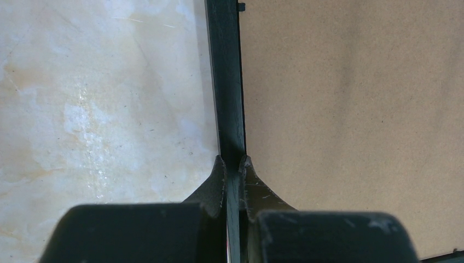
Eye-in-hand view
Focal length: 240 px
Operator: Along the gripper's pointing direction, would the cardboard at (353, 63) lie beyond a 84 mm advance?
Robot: No.
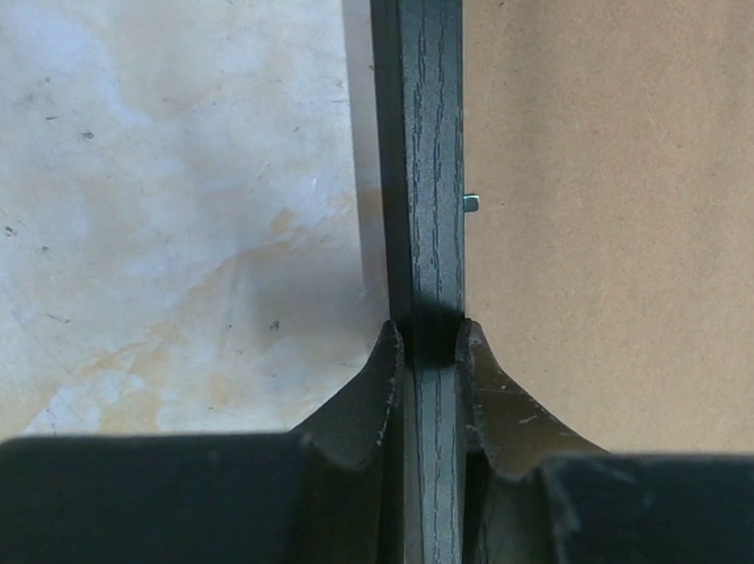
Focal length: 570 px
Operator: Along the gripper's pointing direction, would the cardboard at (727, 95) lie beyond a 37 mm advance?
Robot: Yes.
